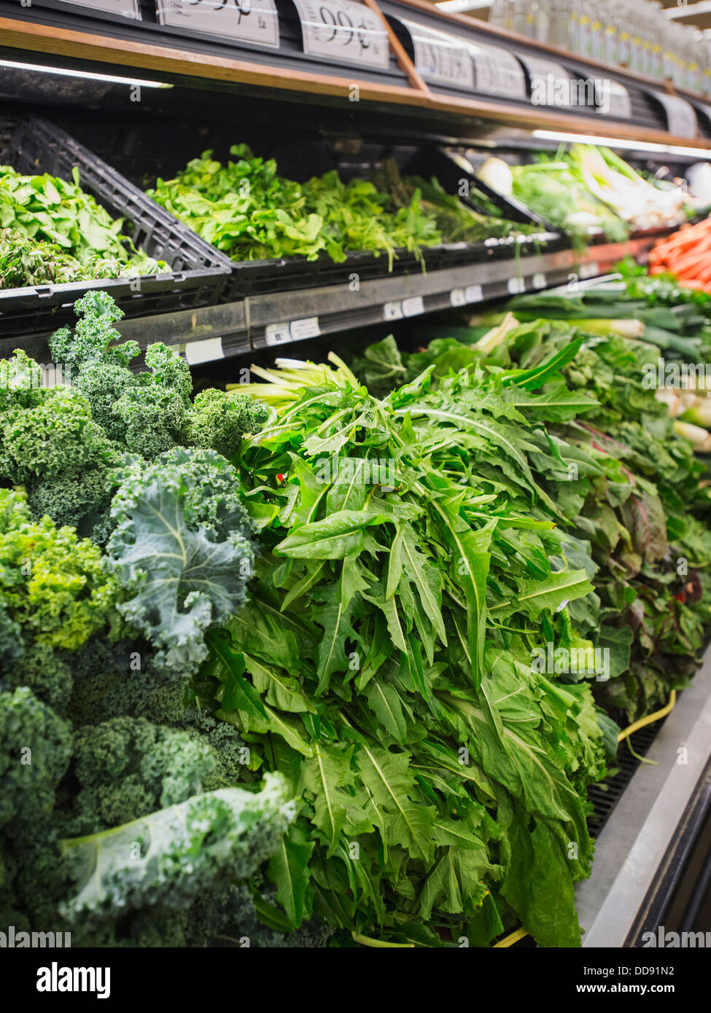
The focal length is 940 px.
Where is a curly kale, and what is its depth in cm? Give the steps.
Position in the image: (178, 851)
Edge pixels: (64, 906), (295, 808)
Span in the image = √((295 − 64)² + (906 − 808)²) = 251 px
Physical span ≈ 14.9 cm
Depth = focal length × physical span / span in the image = 940 × 14.9 / 251 = 55.8 cm
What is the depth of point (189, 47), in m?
0.89
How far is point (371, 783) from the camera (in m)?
0.72
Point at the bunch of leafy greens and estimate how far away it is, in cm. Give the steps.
Position in the image: (417, 656)
Edge pixels: (392, 392), (441, 943)
Span in the image = √((441 − 392)² + (943 − 392)²) = 553 px
Physical span ≈ 45.0 cm
Depth = focal length × physical span / span in the image = 940 × 45.0 / 553 = 76.5 cm
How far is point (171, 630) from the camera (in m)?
0.61
